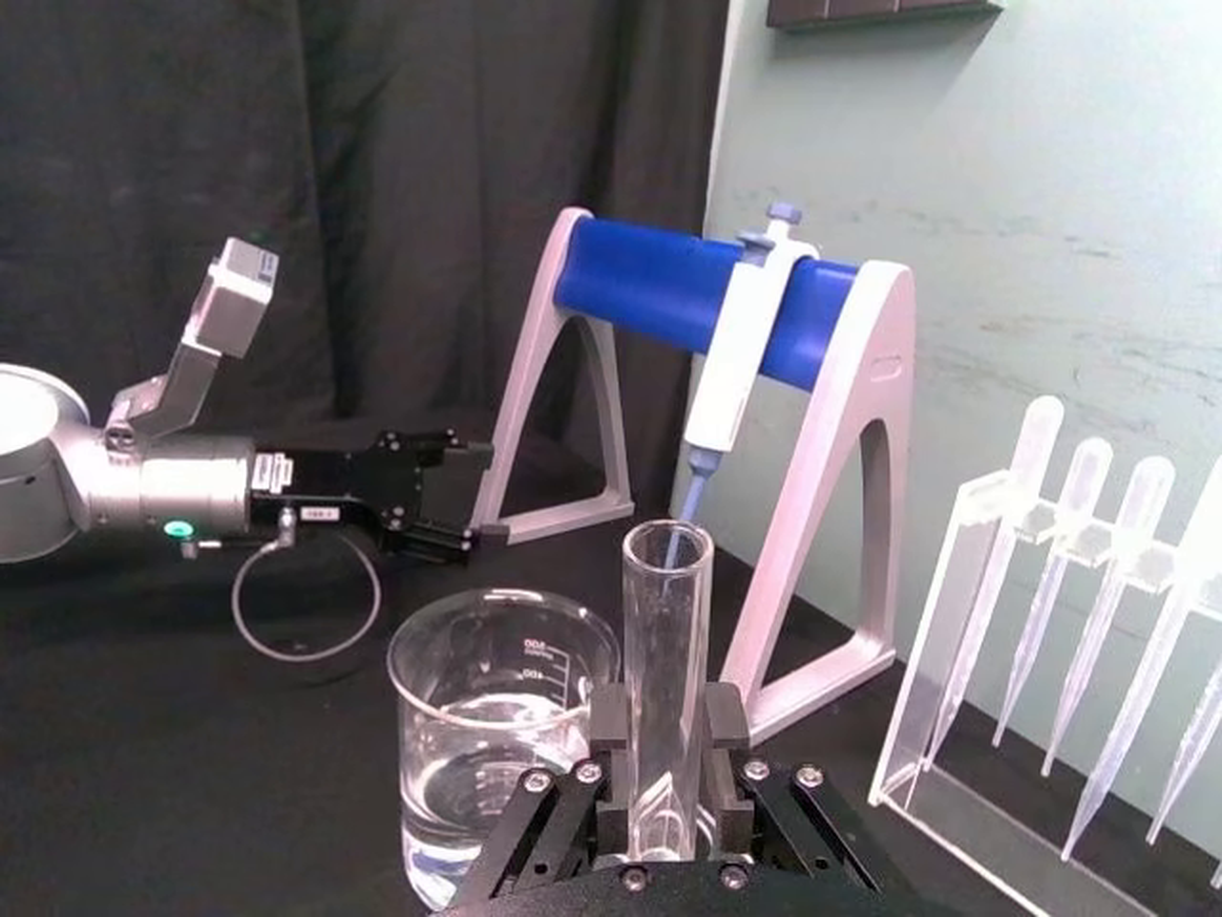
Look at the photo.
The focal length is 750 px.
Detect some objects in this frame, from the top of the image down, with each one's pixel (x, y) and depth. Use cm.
1. white and blue pipette: [743, 329], 40.8 cm
2. plastic transfer pipette: [1043, 419], 32.2 cm
3. plastic transfer pipette: [1085, 478], 31.4 cm
4. plastic transfer pipette: [1144, 499], 29.7 cm
5. clear acrylic rack: [993, 512], 33.7 cm
6. glass beaker: [495, 684], 36.4 cm

